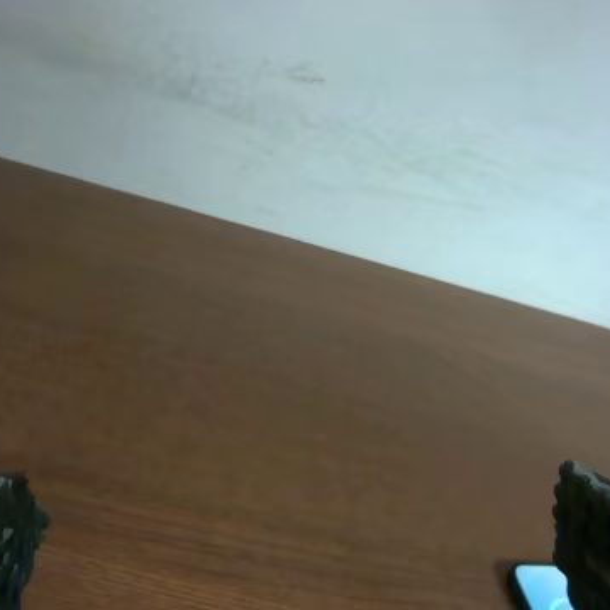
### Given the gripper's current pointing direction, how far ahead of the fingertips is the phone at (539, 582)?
0.133 meters

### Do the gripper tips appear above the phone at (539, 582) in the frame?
yes

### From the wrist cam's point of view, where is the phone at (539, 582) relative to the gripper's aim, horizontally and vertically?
0.132 meters right; 0.197 meters down

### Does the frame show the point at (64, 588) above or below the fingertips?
below

